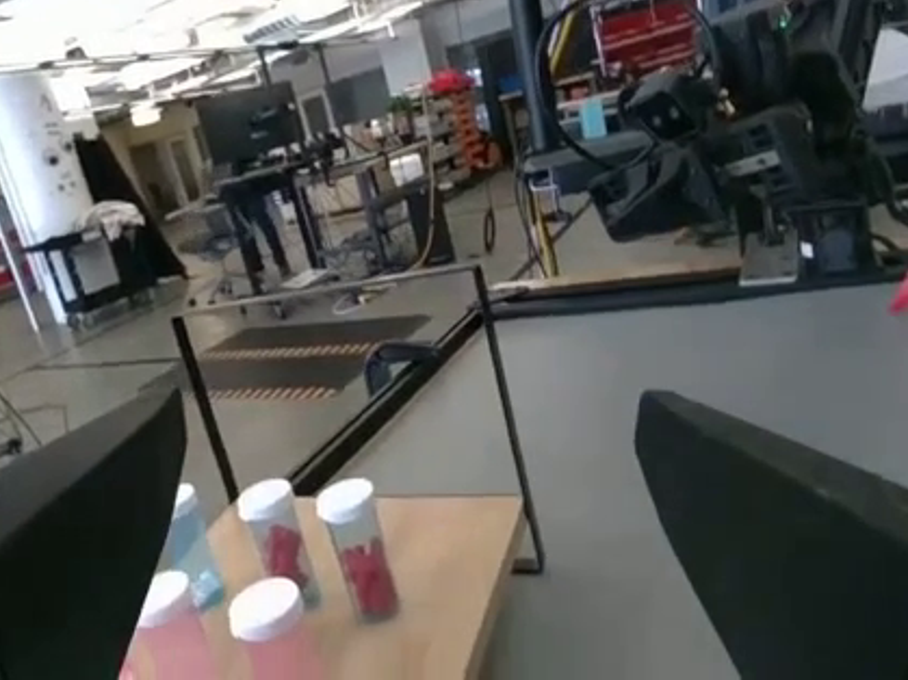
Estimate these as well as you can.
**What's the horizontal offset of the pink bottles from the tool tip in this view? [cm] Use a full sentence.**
With respect to the gripper tips, the lateral displacement of the pink bottles is 3.7 cm left.

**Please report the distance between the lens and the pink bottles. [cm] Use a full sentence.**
The distance between the camera and the pink bottles comes out to 25.1 cm.

